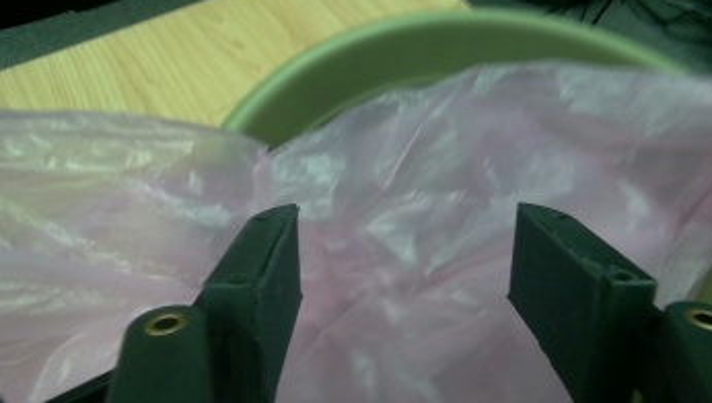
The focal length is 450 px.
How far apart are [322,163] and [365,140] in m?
0.020

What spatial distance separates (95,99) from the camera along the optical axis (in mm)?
424

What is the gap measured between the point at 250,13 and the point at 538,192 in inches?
16.46

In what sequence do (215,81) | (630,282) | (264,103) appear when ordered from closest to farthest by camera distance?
(630,282)
(264,103)
(215,81)

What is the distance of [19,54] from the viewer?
1.006 meters

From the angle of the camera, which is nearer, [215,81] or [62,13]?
[215,81]

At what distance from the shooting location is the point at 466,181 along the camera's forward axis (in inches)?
7.01

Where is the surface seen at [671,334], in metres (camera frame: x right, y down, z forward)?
(0.045, 0.019, 0.061)

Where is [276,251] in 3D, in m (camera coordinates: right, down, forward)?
(-0.014, 0.009, 0.082)

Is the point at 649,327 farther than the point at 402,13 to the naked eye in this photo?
No

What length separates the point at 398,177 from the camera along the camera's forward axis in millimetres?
178

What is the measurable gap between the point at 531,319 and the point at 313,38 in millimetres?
435

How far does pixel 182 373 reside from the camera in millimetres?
55

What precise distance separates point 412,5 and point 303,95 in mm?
380

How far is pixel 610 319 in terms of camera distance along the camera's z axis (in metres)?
0.069

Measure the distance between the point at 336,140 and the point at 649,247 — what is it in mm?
128

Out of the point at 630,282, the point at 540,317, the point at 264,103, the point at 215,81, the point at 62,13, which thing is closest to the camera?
the point at 630,282

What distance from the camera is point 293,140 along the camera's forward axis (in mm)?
182

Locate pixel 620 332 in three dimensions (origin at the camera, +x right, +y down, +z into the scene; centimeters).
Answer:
(4.2, 2.1, 6.9)

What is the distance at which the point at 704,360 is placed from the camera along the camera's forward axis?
54 millimetres

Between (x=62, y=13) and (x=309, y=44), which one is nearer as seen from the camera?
(x=309, y=44)

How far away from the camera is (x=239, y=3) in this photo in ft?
1.633

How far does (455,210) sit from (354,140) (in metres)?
0.049
